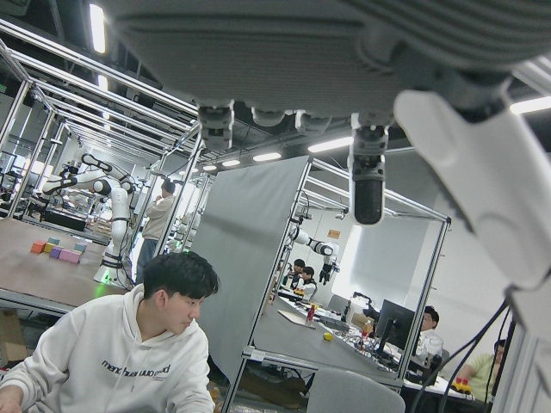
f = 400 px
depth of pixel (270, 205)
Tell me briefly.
Roughly 2.59 m from the viewpoint.
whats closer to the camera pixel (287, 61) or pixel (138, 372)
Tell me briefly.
Pixel (287, 61).
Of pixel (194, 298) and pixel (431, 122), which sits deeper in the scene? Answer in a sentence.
I'd go with pixel (194, 298).
